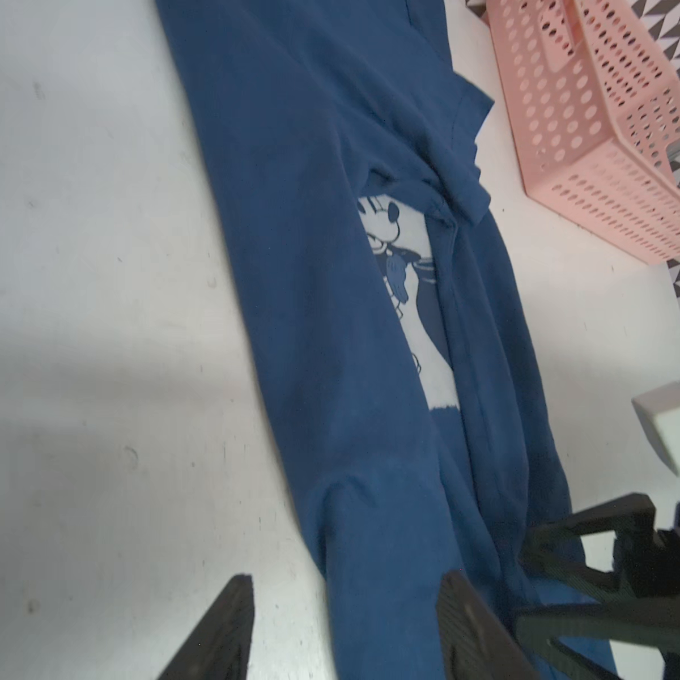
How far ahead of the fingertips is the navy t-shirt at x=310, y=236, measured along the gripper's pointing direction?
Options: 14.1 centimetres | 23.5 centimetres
14.1 centimetres
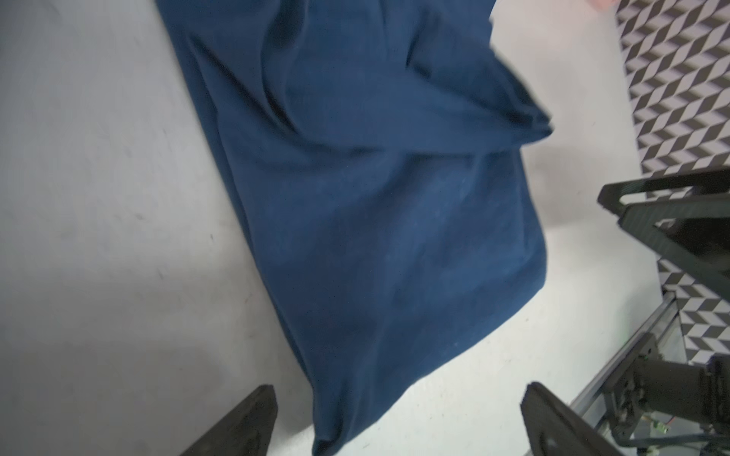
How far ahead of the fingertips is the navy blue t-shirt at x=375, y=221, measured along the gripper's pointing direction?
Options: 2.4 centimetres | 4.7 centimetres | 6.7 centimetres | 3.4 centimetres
6.7 centimetres
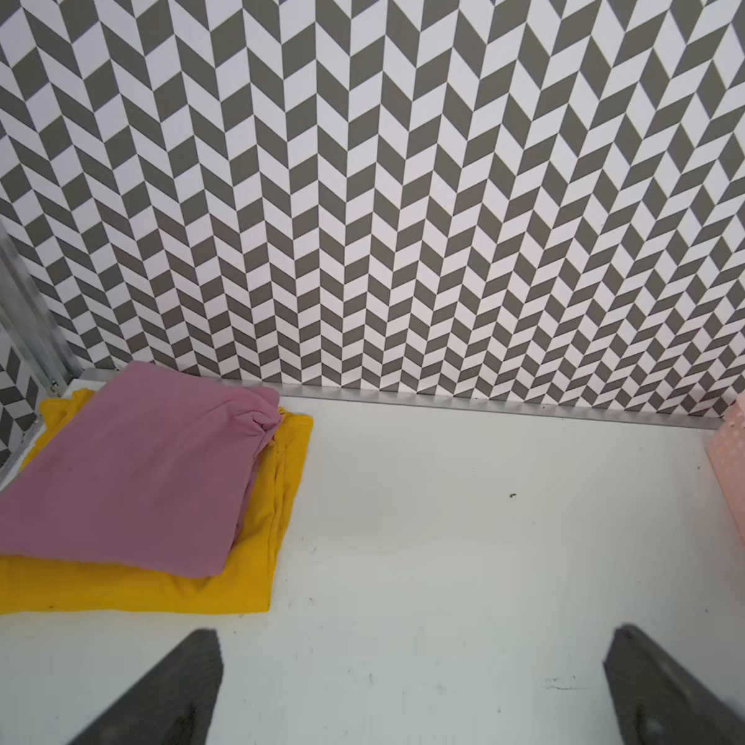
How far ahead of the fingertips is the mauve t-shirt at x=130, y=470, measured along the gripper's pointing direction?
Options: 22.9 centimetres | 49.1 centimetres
22.9 centimetres
